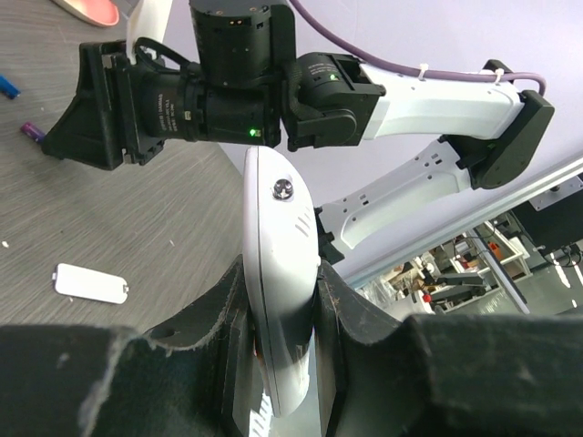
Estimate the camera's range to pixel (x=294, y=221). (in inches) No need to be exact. Around 4 in.
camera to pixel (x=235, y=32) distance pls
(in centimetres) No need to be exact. About 23 cm from the camera.
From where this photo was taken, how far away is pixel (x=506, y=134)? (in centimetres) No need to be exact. 39 cm, roughly.
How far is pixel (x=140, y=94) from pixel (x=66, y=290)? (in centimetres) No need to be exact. Close to 17 cm.
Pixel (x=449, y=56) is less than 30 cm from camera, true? nope
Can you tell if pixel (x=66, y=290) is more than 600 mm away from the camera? nope
